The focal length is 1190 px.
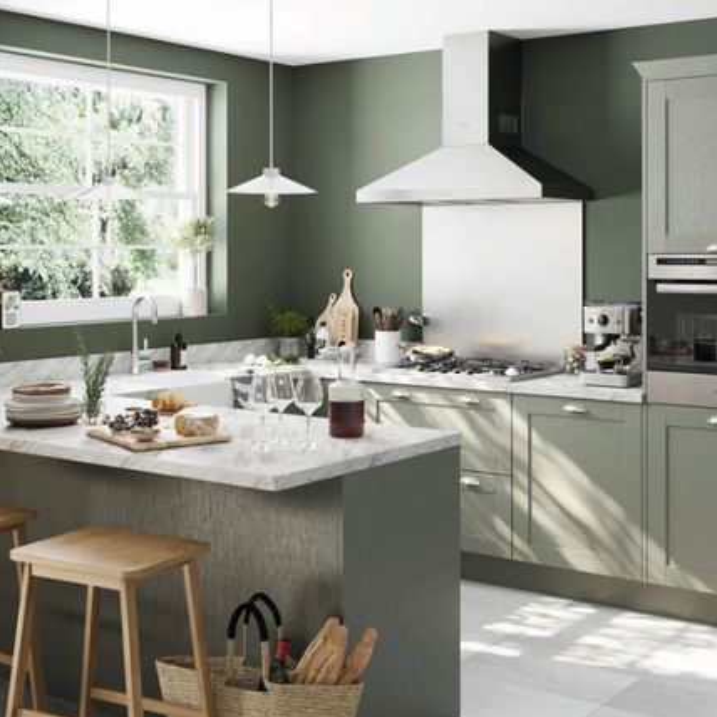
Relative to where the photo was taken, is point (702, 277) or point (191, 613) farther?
point (702, 277)

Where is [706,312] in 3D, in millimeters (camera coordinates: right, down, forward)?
(1382, -183, 4693)

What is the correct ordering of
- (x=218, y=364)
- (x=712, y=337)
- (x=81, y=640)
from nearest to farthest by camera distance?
(x=81, y=640)
(x=712, y=337)
(x=218, y=364)

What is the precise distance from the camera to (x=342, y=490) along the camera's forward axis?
326 cm

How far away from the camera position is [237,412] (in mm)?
4226

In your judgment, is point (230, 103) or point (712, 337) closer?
point (712, 337)

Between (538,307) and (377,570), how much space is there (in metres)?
2.66

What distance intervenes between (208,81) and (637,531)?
10.4 feet

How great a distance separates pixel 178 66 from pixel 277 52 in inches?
21.7

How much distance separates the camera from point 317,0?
4922 mm

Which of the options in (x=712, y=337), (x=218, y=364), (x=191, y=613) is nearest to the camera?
(x=191, y=613)

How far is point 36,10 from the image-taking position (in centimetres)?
515

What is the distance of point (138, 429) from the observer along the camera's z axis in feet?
12.0

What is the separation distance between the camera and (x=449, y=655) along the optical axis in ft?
12.3

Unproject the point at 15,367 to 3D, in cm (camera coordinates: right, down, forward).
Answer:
(-149, 4, 524)

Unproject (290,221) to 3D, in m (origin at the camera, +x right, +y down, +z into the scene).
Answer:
(-0.38, -0.77, 6.77)

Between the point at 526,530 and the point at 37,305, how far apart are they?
245 cm

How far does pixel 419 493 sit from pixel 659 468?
1.65 meters

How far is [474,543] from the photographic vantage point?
17.7ft

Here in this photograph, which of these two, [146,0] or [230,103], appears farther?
[230,103]

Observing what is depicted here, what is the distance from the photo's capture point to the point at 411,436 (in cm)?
357

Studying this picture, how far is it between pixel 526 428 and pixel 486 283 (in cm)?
103

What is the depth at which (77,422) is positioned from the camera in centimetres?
398
